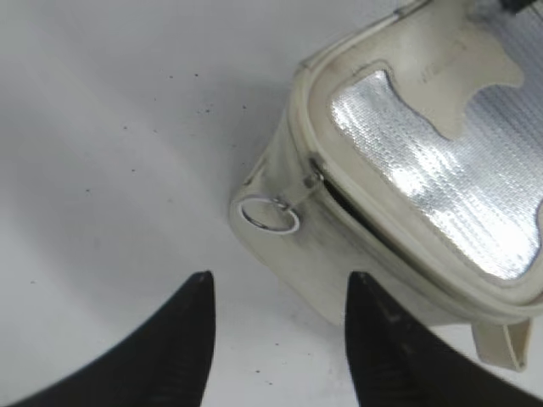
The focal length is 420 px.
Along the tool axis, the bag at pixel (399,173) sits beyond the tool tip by 8.1 cm.
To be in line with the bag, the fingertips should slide 5.5 cm to the right.
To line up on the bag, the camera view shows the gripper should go up.
